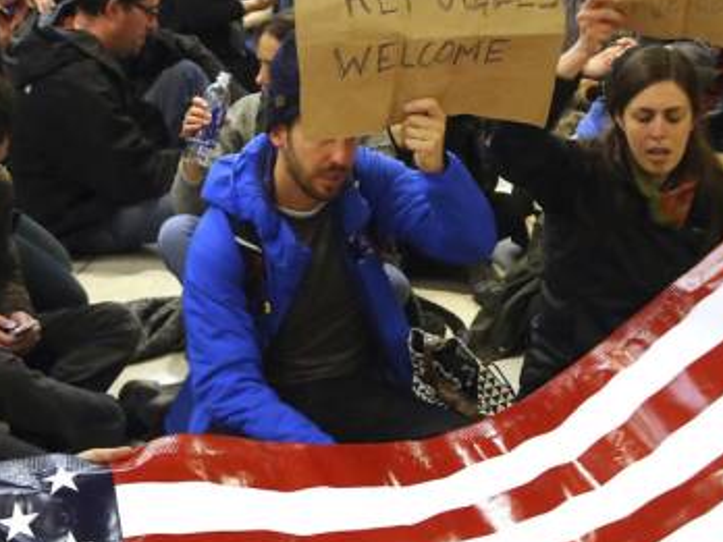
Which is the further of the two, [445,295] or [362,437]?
[445,295]

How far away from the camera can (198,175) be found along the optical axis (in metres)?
6.55

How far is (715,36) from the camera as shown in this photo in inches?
195

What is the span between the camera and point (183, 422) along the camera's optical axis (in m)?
4.35

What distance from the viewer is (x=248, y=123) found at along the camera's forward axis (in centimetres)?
608

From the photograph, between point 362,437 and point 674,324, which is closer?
point 674,324

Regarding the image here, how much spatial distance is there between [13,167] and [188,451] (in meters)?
3.50

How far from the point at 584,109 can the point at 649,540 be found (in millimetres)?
4393

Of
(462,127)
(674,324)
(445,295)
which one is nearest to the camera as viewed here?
(674,324)

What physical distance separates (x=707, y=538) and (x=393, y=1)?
4.11ft

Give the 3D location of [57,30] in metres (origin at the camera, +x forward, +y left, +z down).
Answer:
(6.51, 1.11, -0.88)

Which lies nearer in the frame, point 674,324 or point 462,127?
point 674,324

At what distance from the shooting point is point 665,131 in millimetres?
4380

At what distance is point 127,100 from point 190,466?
3.49 m

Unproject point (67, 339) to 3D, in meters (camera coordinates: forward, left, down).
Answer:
(5.38, 0.88, 0.21)

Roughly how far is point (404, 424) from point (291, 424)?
1.46 ft

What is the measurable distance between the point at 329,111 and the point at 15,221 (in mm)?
2322

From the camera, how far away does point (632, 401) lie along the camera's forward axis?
11.5 ft

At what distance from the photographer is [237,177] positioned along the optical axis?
411cm

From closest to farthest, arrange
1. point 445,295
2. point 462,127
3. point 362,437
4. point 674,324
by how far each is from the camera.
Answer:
point 674,324 < point 362,437 < point 462,127 < point 445,295

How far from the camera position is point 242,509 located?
324 cm

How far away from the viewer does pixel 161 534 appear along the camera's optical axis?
317 cm

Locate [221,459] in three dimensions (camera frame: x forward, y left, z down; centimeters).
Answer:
(335, 26, 35)
